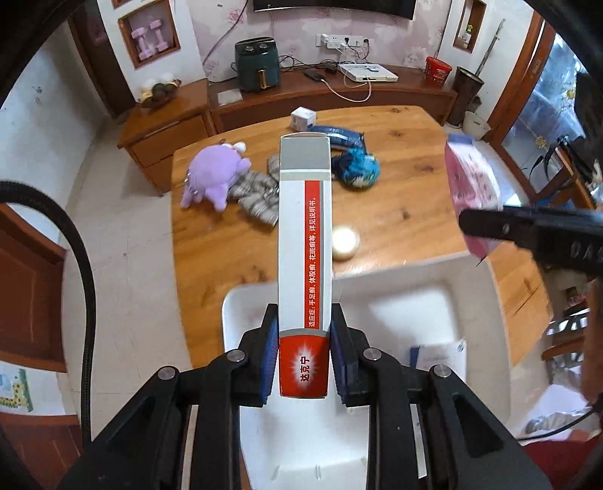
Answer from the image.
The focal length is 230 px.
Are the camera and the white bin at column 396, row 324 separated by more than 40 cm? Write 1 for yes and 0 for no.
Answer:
0
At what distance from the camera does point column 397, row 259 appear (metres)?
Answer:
0.298 m
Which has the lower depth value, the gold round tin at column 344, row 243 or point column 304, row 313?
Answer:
point column 304, row 313
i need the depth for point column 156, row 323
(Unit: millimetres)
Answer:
842 mm
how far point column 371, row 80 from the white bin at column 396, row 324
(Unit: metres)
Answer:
1.330 m
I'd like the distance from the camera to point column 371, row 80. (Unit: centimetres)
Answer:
99.8 cm
